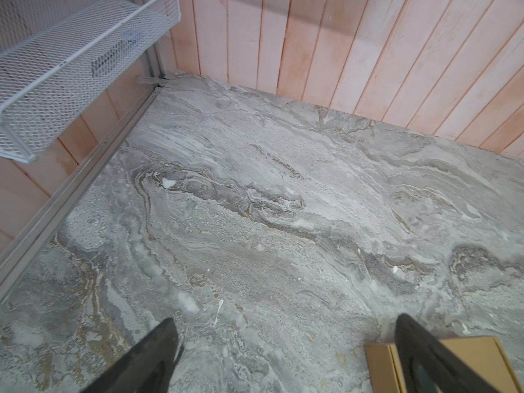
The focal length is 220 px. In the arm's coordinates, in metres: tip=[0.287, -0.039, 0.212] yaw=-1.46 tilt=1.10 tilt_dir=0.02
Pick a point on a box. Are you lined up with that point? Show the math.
Box: pixel (480, 352)
Spot straight below the gripper: (252, 358)
Error right in the picture ~ 0.263 m
Error up in the picture ~ 0.003 m
Picture right, in the arm's axes = (cos(yaw), sin(yaw)) = (cos(-1.46), sin(-1.46)) = (0.111, -0.994)
Picture up, in the arm's axes = (-sin(yaw), cos(yaw)) = (0.994, 0.111)
Move = error right * picture right + error up * picture up = 0.263 * (0.111, -0.994) + 0.003 * (0.994, 0.111) = (0.032, -0.261) m
Goal = tip + move = (0.287, -0.039) + (0.032, -0.261) = (0.319, -0.300) m
Length of the move = sqrt(0.032**2 + (-0.261)**2) = 0.263 m
Lined up (within 0.02 m)? 0.263 >= 0.02, so no
